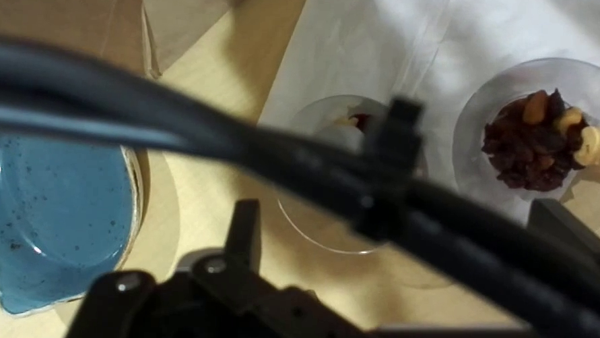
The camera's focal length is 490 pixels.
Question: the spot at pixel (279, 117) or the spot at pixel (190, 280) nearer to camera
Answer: the spot at pixel (190, 280)

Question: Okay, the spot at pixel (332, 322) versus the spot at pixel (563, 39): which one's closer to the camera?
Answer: the spot at pixel (332, 322)

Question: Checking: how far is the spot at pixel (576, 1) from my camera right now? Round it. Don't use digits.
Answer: twenty-eight centimetres

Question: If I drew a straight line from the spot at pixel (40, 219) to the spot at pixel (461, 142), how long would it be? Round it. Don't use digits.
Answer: thirty-six centimetres

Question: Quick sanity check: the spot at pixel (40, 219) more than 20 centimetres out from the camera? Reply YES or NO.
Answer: YES

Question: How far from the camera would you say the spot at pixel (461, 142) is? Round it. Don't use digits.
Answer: thirty-one centimetres

